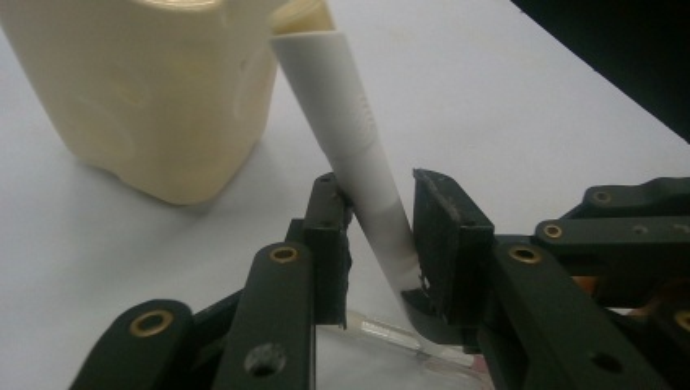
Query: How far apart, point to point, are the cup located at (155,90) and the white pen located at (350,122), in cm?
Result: About 7.2 cm
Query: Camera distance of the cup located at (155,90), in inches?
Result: About 4.5 in
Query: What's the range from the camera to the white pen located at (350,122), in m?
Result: About 0.081 m
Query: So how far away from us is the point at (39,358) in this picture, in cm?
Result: About 13.1 cm
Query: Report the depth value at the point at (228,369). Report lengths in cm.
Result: About 4.7 cm
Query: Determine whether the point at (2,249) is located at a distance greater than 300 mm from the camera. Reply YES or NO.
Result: NO
